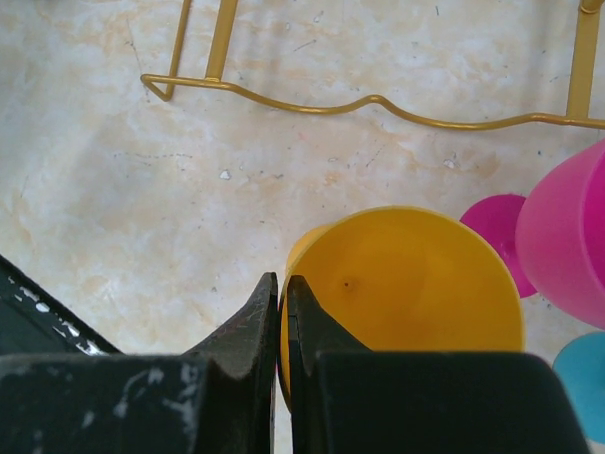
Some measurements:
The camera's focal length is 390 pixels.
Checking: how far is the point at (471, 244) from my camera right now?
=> The point at (471, 244) sits about 13.4 centimeters away.
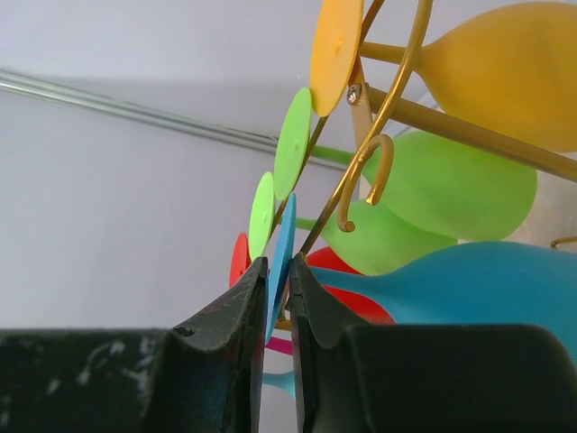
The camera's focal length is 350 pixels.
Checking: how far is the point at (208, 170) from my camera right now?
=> The point at (208, 170) sits about 87.5 centimeters away.
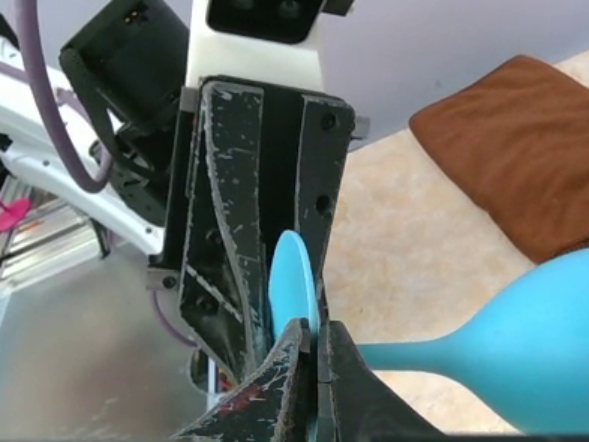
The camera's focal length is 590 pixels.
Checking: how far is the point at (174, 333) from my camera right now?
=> The point at (174, 333) sits about 66.0 centimeters away.
